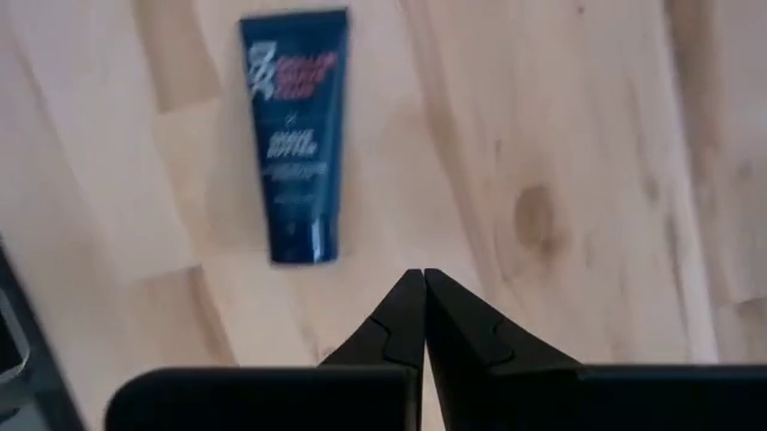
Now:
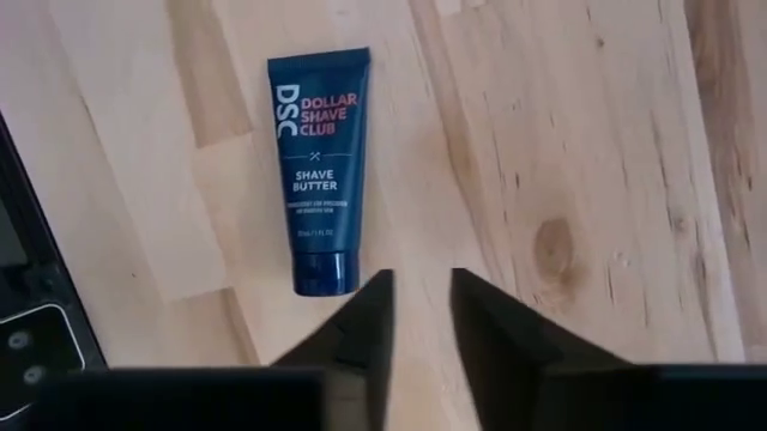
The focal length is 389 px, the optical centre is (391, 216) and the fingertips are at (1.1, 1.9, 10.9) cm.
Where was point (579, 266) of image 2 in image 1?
[559, 234]
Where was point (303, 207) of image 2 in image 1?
[279, 173]
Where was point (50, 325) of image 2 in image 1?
out of view
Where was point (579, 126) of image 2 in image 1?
[559, 92]
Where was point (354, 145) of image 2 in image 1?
[332, 107]
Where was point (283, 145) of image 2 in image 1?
[257, 107]
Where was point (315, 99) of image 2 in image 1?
[291, 61]
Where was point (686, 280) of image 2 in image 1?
[659, 244]
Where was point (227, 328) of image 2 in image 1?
[194, 312]
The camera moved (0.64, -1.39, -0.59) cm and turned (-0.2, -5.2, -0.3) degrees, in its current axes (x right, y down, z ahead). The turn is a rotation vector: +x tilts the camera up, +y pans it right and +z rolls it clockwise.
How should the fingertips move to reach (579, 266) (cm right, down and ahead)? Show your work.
Same point in image 1: (559, 234)
Lens distortion: small
Corrected for the turn = (559, 234) rotated by (0.2, 5.2, 0.3) degrees = (603, 234)
Shift in y = 234 - 266 = -32 px
Pixels from centre = 234 - 216 = 18 px
Depth = (focal length * move down - pixels from centre * move ahead) / shift = (389 * (-1.39) - 18 * (-0.59)) / (-32) = (-540.71 - (-10.62)) / (-32) = -530.09 / (-32) = 16.6 cm
Right of the camera = (x - centre x) * depth / focal length = (579 - 391) * 16.6 / 389 = 8.0 cm
Down from the camera = (y - centre y) * depth / focal length = (266 - 216) * 16.6 / 389 = 2.1 cm
Offset = (right, down, depth) - fingertips = (8.0, 2.1, 16.6) - (1.1, 1.9, 10.9) = (6.9, 0.2, 5.7) cm
Is that point where the fingertips would close? no
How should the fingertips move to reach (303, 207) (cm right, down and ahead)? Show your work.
Same point in image 1: (279, 173)
Lens distortion: small
Corrected for the turn = (279, 173) rotated by (0.2, 5.2, 0.3) degrees = (317, 172)
Shift in y = 172 - 207 = -35 px
Pixels from centre = 172 - 216 = -44 px
Depth = (focal length * move down - pixels from centre * move ahead) / shift = (389 * (-1.39) - (-44) * (-0.59)) / (-35) = (-540.71 - 25.96) / (-35) = -566.67 / (-35) = 16.2 cm
Right of the camera = (x - centre x) * depth / focal length = (303 - 391) * 16.2 / 389 = -3.7 cm
Down from the camera = (y - centre y) * depth / focal length = (207 - 216) * 16.2 / 389 = -0.4 cm
Offset = (right, down, depth) - fingertips = (-3.7, -0.4, 16.2) - (1.1, 1.9, 10.9) = (-4.8, -2.3, 5.3) cm
Is that point where the fingertips would close? no
